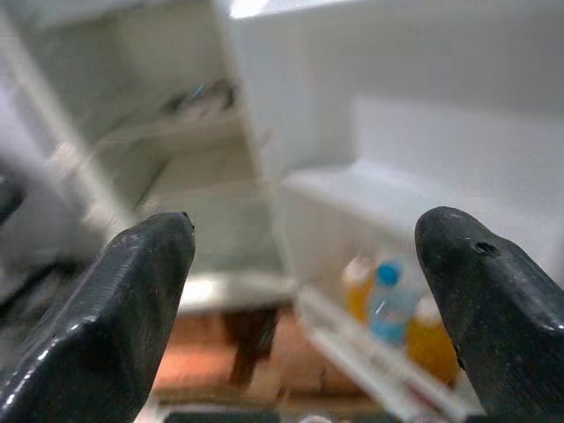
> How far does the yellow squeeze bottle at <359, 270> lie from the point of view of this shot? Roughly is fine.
20 inches
